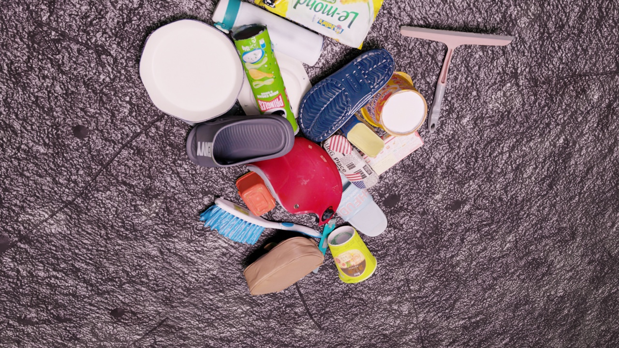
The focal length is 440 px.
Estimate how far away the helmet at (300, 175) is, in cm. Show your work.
Endpoints: (265, 160), (322, 224)
Real size ~ 19.5 cm
Size in the image = sqrt((322 - 265)**2 + (224 - 160)**2) = 86 px
Distance = focal length * real size / size in the image = 440 * 19.5 / 86 = 99.8 cm
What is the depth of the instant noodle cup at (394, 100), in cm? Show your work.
Endpoints: (410, 76), (369, 123)
Real size ~ 14.2 cm
Size in the image = sqrt((410 - 369)**2 + (123 - 76)**2) = 62 px
Distance = focal length * real size / size in the image = 440 * 14.2 / 62 = 100.8 cm
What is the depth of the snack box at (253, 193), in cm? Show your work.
Endpoints: (244, 174), (267, 212)
Real size ~ 10.6 cm
Size in the image = sqrt((267 - 244)**2 + (212 - 174)**2) = 44 px
Distance = focal length * real size / size in the image = 440 * 10.6 / 44 = 106.0 cm
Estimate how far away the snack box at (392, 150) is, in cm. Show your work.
Endpoints: (369, 165), (417, 131)
Real size ~ 14.5 cm
Size in the image = sqrt((417 - 369)**2 + (165 - 131)**2) = 59 px
Distance = focal length * real size / size in the image = 440 * 14.5 / 59 = 108.1 cm
